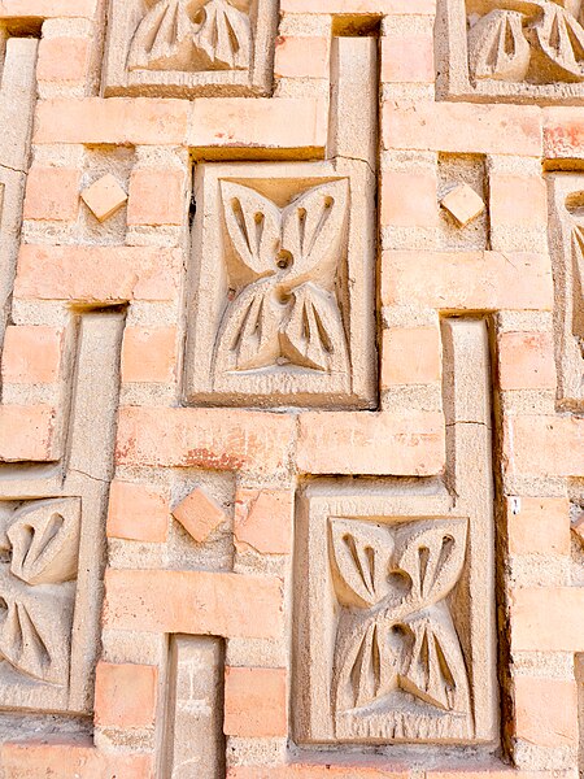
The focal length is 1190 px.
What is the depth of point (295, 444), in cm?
145.8
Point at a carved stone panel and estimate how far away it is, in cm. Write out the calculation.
Location: (280, 286)
Opposite edges: (280, 403), (283, 166)
Size in pixels = √((283 - 280)² + (403 - 166)²) = 237 px
Real size ≈ 30.4 cm
Depth = focal length × real size / size in pixels = 1190 × 30.4 / 237 = 152.6 cm
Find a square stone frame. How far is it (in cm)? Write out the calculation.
Location: (323, 604)
Opposite edges: (354, 484), (419, 744)
Size in pixels = √((419 - 354)² + (744 - 484)²) = 268 px
Real size ≈ 32.2 cm
Depth = focal length × real size / size in pixels = 1190 × 32.2 / 268 = 143.0 cm
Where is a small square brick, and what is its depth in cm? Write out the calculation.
Location: (104, 197)
Opposite edges: (95, 217), (114, 178)
Size in pixels = √((114 - 95)² + (217 - 178)²) = 43 px
Real size ≈ 5.7 cm
Depth = focal length × real size / size in pixels = 1190 × 5.7 / 43 = 157.7 cm
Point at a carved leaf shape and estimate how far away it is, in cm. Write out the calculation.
Location: (316, 233)
Opposite edges: (299, 284), (328, 182)
Size in pixels = √((328 - 299)² + (284 - 182)²) = 106 px
Real size ≈ 13.8 cm
Depth = focal length × real size / size in pixels = 1190 × 13.8 / 106 = 154.9 cm
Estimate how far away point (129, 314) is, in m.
1.507
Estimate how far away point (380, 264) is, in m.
1.510
